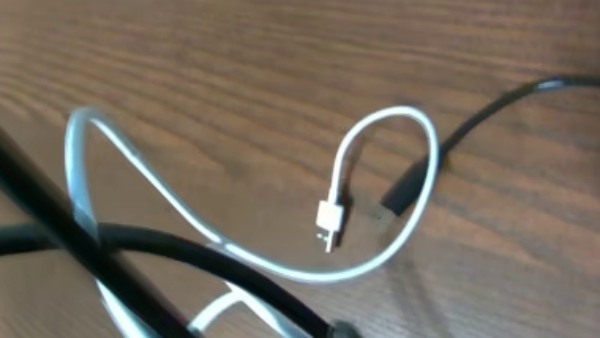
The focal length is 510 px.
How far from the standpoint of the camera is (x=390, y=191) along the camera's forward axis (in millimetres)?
272

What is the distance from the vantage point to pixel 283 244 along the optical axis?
295 mm

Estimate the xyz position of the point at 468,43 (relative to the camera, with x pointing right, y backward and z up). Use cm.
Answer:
(8.3, -26.8, 6.2)

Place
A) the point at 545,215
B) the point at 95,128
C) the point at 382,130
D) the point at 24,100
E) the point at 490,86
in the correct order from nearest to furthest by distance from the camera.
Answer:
1. the point at 545,215
2. the point at 490,86
3. the point at 382,130
4. the point at 95,128
5. the point at 24,100

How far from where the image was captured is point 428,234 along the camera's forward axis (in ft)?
0.853

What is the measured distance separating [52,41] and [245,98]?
0.221 metres

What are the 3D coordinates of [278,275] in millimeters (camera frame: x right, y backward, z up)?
(-13, -293, -61)

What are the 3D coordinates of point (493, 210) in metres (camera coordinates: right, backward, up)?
(0.089, -0.249, -0.020)

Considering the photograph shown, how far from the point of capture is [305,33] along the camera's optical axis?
31.2cm

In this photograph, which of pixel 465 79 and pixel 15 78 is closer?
pixel 465 79

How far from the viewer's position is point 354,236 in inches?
10.92

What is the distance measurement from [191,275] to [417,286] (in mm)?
142

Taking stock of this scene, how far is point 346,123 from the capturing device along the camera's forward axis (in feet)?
0.953

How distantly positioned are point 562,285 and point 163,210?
235 millimetres

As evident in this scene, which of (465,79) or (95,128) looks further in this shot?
(95,128)

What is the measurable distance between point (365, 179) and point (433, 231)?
0.147 ft

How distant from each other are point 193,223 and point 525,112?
0.647ft

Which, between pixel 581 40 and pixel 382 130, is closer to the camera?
pixel 581 40

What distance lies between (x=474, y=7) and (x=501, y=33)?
20 millimetres

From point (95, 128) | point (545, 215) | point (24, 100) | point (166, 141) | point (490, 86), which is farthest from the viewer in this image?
point (24, 100)

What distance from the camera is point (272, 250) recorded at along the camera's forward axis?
298 mm

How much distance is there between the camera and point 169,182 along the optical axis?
34.3 cm

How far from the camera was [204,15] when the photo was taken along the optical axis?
1.157ft
